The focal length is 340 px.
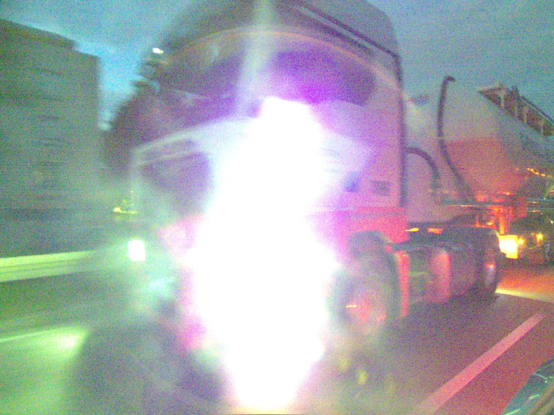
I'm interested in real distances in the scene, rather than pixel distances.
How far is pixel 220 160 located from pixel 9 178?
29046 millimetres

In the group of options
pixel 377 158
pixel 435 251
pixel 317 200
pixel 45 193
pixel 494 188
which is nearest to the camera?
pixel 317 200

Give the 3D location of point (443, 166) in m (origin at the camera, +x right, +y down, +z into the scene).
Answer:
(2.97, -0.71, 6.22)

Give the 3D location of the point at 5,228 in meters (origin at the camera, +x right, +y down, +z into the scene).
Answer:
(-17.65, 1.34, 21.84)

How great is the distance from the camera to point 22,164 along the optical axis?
82.9 feet

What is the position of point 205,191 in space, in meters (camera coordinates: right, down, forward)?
(-0.71, -0.16, 3.35)

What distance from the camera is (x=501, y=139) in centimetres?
600

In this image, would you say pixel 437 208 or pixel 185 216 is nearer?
pixel 185 216

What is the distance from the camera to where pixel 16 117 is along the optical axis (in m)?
24.9

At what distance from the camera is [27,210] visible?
74.9ft

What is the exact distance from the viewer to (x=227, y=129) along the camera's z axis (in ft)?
10.2

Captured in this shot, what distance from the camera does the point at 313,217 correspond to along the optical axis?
9.32ft

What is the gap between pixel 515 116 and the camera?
6991 millimetres

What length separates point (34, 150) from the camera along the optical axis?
2572 cm

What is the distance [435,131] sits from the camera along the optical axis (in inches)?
246

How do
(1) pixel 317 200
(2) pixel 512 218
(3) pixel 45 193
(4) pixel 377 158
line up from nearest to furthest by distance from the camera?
(1) pixel 317 200 < (4) pixel 377 158 < (2) pixel 512 218 < (3) pixel 45 193

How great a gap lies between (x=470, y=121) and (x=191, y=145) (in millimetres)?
4923

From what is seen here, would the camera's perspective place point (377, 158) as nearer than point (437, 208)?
Yes

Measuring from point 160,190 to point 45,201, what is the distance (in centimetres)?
2387

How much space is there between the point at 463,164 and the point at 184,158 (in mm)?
5180

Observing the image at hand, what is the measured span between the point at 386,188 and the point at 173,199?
7.71 ft

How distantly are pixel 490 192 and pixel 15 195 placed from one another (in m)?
26.3

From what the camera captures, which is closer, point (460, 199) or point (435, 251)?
point (435, 251)
